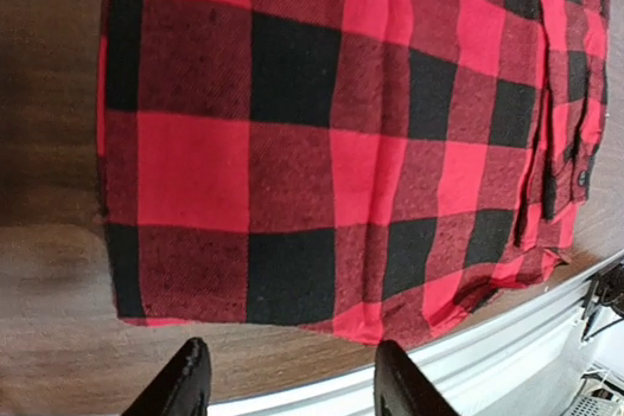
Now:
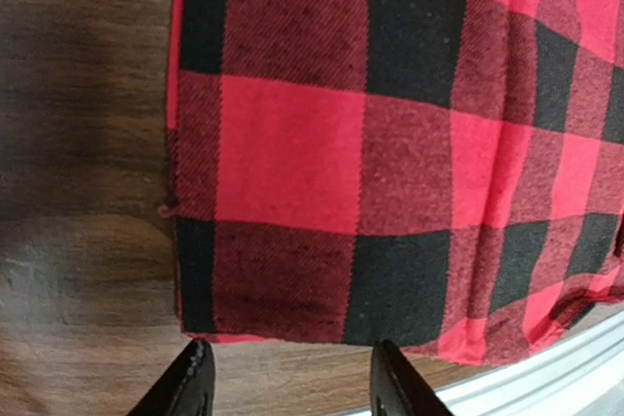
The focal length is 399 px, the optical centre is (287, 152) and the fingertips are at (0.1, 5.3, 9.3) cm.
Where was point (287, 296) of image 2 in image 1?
[198, 284]
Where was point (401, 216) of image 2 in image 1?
[286, 217]
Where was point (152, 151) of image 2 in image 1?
[87, 172]
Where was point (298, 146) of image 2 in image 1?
[198, 165]
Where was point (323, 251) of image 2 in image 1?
[224, 247]
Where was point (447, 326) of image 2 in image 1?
[341, 308]
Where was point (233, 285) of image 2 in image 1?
[155, 277]
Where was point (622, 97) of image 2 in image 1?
[508, 106]
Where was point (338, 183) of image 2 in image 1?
[231, 192]
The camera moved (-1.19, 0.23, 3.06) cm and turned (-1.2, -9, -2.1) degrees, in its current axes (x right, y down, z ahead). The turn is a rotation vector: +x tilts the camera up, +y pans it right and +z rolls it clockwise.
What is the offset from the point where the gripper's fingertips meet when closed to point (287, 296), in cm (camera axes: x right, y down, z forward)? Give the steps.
In image 1: (198, 284)
Lens distortion: too large to triangulate
Estimated depth ≈ 10.9 cm
Right of the camera ≈ 0.0 cm
Down from the camera ≈ 4.1 cm
Offset = (right, down, depth) - fingertips = (0.0, 4.1, 10.9) - (0.1, 5.3, 9.3) = (-0.1, -1.2, 1.6) cm
Between the fingers? no
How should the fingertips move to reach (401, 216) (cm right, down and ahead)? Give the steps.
In image 1: (286, 217)
Lens distortion: too large to triangulate
Estimated depth ≈ 11.1 cm
Right of the camera = (x - centre x) * depth / focal length = (401 - 287) * 11.1 / 399 = 3.2 cm
Down from the camera = (y - centre y) * depth / focal length = (216 - 152) * 11.1 / 399 = 1.8 cm
Offset = (right, down, depth) - fingertips = (3.2, 1.8, 11.1) - (0.1, 5.3, 9.3) = (3.1, -3.5, 1.8) cm
Between the fingers? no
